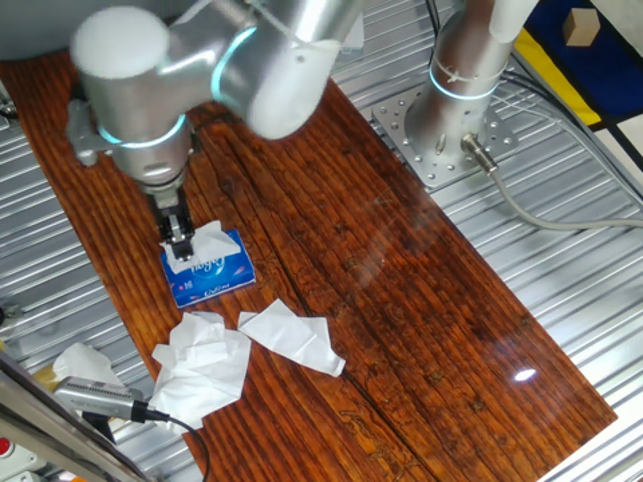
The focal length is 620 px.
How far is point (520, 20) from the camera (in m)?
0.94
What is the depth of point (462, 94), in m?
1.07
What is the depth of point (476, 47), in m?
0.98
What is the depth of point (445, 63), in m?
1.04
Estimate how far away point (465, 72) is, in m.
1.03
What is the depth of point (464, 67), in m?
1.02
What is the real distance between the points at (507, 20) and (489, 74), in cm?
12.7
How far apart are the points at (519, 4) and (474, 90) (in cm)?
19.2
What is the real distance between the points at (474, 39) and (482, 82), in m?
0.10
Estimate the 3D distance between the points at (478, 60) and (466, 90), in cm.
6.9
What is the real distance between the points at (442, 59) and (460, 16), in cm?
8.7
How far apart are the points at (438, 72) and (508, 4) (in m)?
0.21
